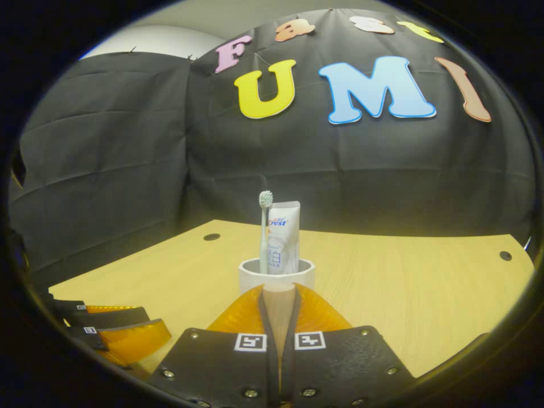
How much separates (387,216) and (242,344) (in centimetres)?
55.4

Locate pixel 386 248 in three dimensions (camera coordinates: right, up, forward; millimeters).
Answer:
(272, -118, 358)

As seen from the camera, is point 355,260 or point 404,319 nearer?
point 404,319

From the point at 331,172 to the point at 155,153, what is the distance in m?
0.915

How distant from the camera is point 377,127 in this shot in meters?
0.445

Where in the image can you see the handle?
(264,245)

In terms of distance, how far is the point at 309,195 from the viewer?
0.624m

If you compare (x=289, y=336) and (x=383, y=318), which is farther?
(x=383, y=318)

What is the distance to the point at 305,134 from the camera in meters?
0.593

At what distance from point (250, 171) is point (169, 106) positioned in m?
0.740

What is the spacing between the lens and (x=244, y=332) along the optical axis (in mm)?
73

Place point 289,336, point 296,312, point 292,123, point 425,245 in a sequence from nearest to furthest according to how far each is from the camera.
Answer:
point 289,336
point 296,312
point 425,245
point 292,123

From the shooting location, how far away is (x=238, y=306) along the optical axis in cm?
10.2

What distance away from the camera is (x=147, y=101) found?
76.7cm

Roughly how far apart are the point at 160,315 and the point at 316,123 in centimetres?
71.6

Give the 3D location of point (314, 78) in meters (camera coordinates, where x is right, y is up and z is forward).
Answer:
(0.152, 0.539, 0.516)

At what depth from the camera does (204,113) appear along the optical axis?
2.678 feet

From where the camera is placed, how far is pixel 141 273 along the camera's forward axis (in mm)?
327
